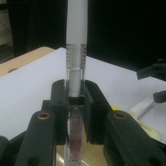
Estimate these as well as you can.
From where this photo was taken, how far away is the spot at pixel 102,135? 8.2 cm
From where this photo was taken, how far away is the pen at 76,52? 9.0 cm
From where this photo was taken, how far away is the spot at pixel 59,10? 115.3 cm
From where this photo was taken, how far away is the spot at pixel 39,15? 125.0 cm
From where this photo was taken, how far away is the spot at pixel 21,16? 132.9 cm
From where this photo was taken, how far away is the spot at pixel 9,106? 34.1 cm
